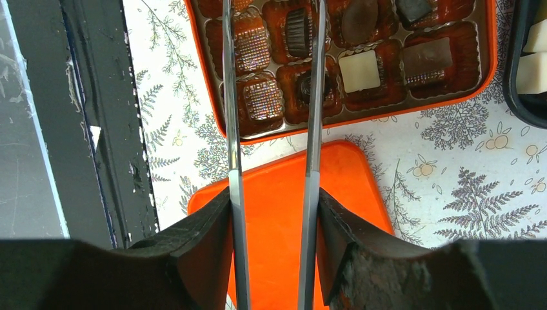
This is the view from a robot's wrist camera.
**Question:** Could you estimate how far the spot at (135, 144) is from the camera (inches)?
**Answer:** 11.3 in, roughly.

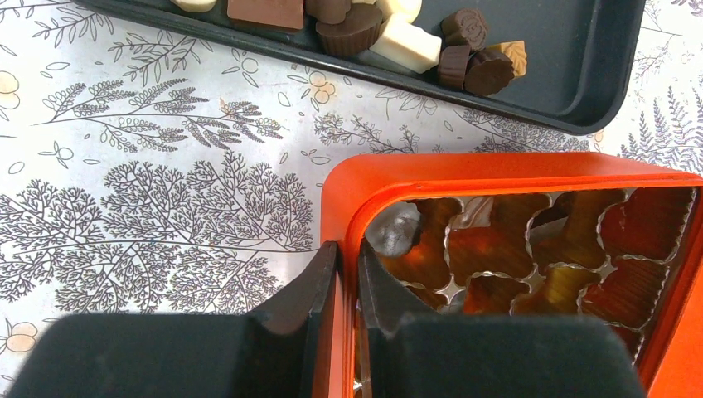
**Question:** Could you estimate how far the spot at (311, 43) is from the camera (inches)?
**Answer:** 7.5 in, roughly.

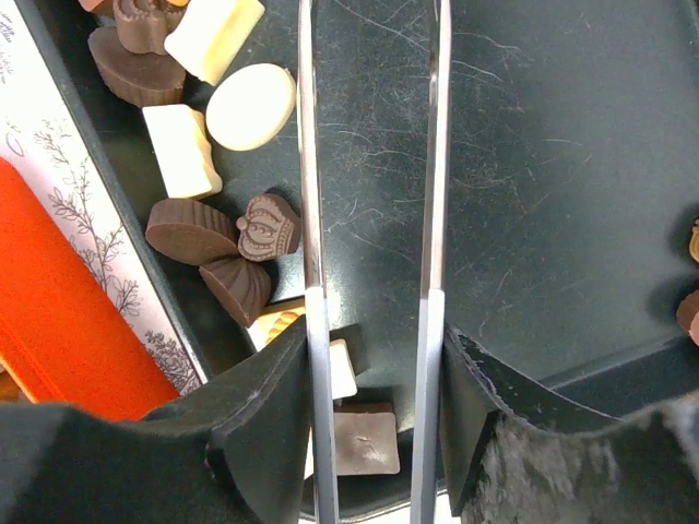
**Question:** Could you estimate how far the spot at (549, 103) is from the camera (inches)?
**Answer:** 7.0 in, roughly.

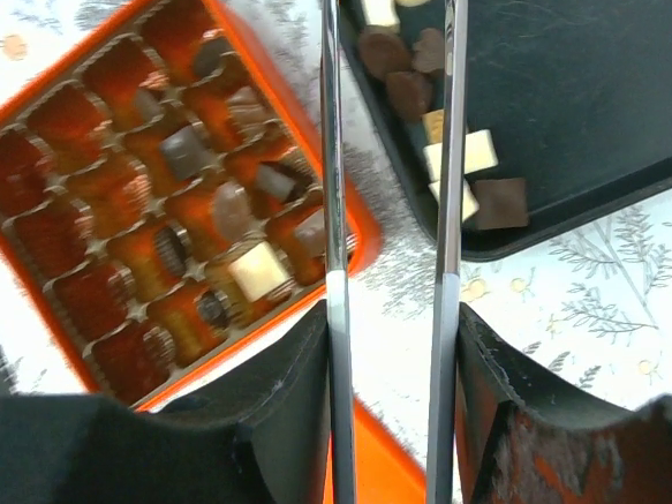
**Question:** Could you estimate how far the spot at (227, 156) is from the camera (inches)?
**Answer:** 12.2 in, roughly.

